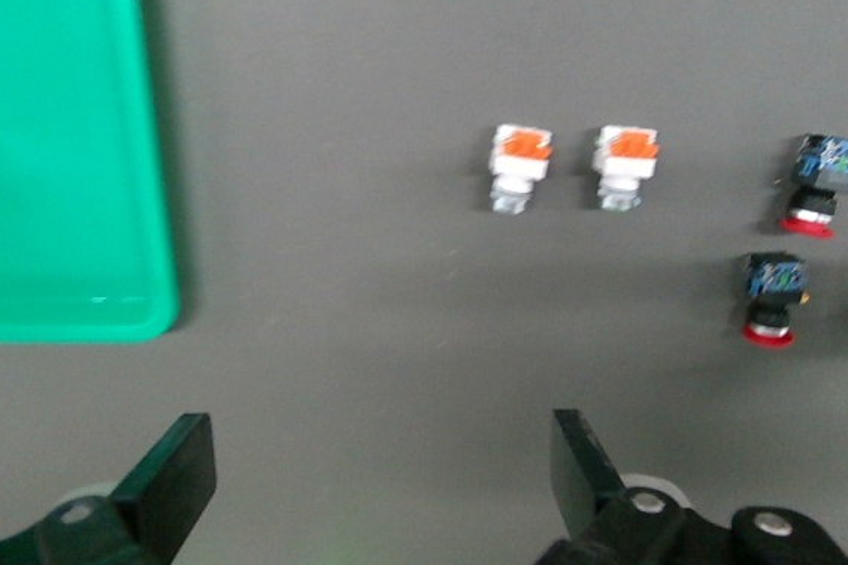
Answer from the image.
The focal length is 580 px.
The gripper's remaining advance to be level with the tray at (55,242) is 0.305 metres.
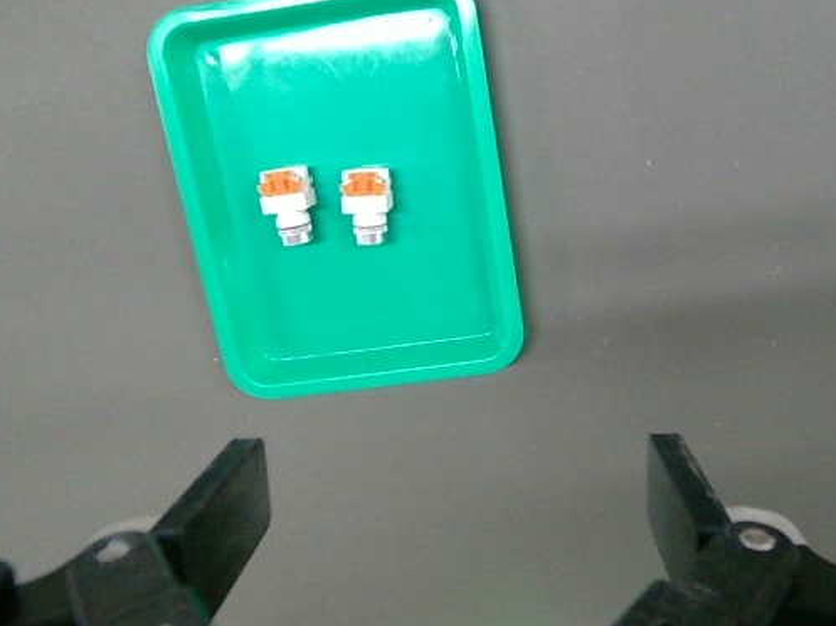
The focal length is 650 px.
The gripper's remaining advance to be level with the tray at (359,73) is 0.386 metres.
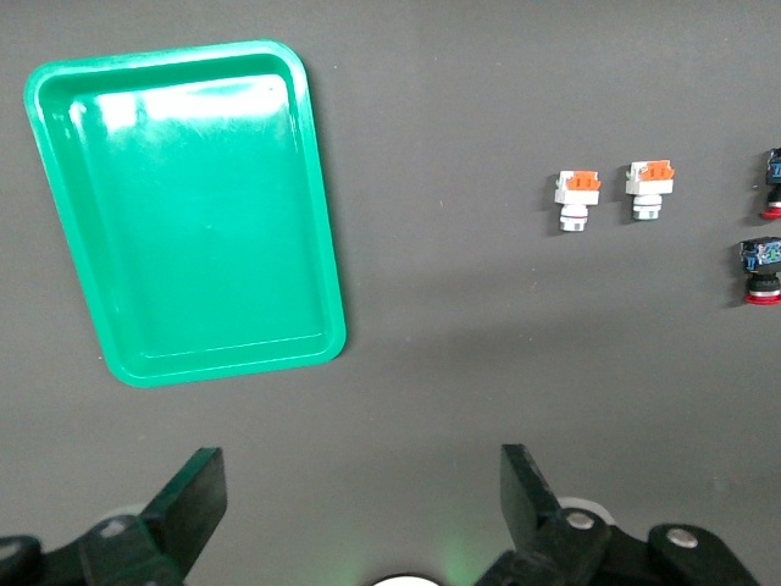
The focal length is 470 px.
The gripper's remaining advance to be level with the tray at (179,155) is 0.337 metres.
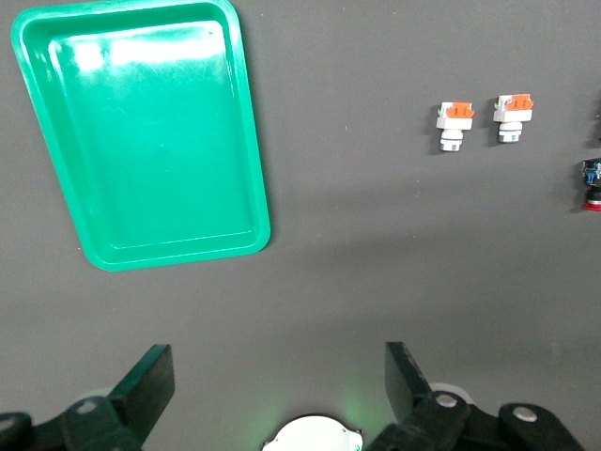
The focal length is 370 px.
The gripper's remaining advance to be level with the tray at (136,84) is 0.321 metres.
